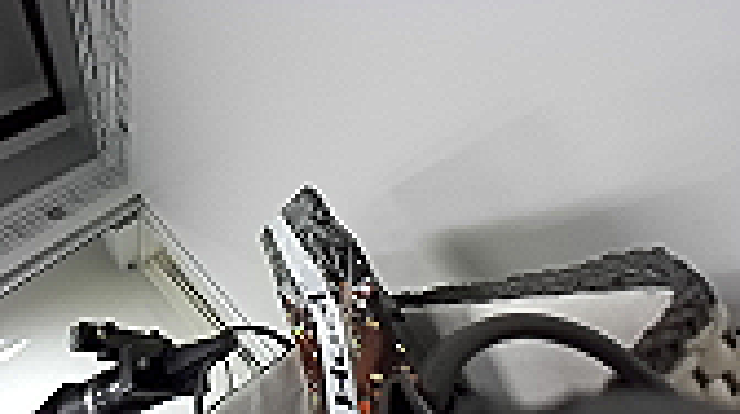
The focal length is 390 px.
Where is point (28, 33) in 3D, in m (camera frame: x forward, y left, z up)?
(1.215, 1.053, 0.566)

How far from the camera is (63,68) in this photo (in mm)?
1076

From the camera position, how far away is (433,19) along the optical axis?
34.6 cm

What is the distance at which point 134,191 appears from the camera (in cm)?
147.5

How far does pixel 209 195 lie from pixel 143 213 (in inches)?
30.62

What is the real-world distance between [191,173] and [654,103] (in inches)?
38.28

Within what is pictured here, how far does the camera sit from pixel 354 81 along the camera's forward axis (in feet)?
1.48

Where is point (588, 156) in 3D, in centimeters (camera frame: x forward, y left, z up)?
(32.6, -19.5, 4.6)

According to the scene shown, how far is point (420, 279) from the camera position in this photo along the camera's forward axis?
0.58 meters

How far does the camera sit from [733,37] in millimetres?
231

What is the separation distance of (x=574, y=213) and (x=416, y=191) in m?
0.18

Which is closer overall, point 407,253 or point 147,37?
point 407,253

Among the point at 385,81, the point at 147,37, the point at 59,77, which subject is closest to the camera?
the point at 385,81

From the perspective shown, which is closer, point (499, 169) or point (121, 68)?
point (499, 169)

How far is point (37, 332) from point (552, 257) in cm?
312.8

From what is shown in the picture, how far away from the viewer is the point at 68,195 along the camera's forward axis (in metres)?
1.36

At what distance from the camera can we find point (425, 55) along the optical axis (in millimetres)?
371
